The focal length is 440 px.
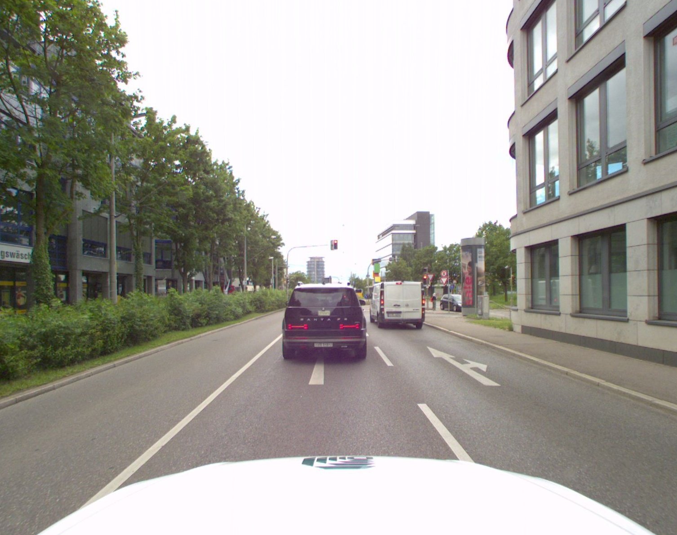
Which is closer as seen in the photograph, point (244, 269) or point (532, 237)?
point (532, 237)

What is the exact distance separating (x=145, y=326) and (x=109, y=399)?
6239 millimetres

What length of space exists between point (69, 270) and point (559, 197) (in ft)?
86.3

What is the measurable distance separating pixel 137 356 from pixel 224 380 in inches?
166

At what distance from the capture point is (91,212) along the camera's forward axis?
2816 centimetres

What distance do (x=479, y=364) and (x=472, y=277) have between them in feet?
62.3

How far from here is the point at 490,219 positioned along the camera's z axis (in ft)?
250

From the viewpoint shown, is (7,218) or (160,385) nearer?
(160,385)

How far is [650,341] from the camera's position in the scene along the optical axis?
27.9 ft

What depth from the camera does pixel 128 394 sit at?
6.67 metres

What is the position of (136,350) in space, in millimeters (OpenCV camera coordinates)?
(-5345, 2176, 11319)

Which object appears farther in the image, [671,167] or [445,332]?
[445,332]

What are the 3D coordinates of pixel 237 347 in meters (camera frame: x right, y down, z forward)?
(-2.85, 2.23, 12.06)

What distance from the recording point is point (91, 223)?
92.8 feet

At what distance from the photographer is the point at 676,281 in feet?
27.0

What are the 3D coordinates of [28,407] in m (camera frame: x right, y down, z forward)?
(-4.54, 2.03, 6.20)

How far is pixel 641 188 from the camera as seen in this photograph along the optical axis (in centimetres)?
886

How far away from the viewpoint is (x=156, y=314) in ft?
46.4

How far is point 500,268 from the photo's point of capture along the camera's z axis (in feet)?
186

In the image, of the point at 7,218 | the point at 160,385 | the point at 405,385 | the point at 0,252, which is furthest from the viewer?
the point at 7,218

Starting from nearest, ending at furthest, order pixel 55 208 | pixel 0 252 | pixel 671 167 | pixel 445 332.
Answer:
pixel 671 167
pixel 445 332
pixel 55 208
pixel 0 252

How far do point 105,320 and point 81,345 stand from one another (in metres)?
1.31

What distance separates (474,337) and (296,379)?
734 cm
